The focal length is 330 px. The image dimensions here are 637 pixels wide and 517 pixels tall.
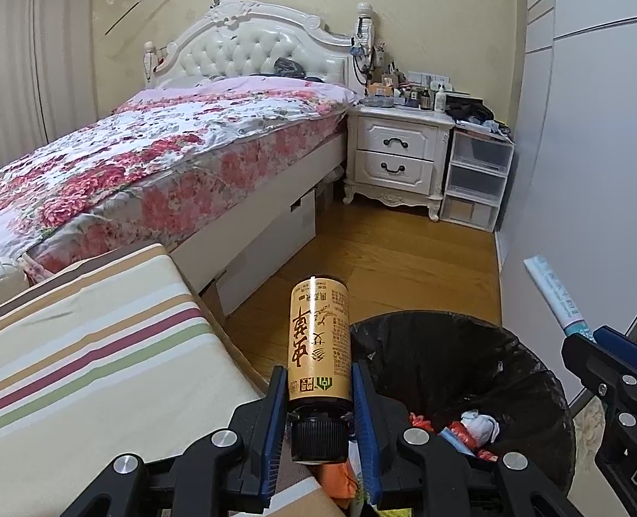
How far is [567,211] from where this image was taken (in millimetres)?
648

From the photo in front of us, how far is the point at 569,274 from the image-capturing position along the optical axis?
0.578m

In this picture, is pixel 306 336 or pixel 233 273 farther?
pixel 233 273

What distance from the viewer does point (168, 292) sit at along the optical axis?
25.8 centimetres

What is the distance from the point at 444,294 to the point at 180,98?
6.039 feet

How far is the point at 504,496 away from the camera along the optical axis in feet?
0.156

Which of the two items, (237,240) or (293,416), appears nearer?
(293,416)

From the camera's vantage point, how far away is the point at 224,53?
6.302 feet

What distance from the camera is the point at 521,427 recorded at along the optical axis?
0.271 meters

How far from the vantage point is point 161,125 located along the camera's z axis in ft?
3.365

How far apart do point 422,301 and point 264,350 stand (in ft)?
1.984

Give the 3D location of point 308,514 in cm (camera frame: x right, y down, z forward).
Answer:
(-0.5, 12.2, 12.3)

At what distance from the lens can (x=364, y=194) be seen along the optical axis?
1.774 metres

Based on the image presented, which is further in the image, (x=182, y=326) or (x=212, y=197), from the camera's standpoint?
(x=212, y=197)

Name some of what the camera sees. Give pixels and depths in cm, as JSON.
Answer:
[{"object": "cylindrical amber bottle", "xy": [318, 344], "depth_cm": 11.1}]

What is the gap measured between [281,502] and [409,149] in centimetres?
163.5

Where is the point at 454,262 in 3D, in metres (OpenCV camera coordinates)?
(0.612, 0.007, 1.398)

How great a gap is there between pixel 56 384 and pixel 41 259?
361mm
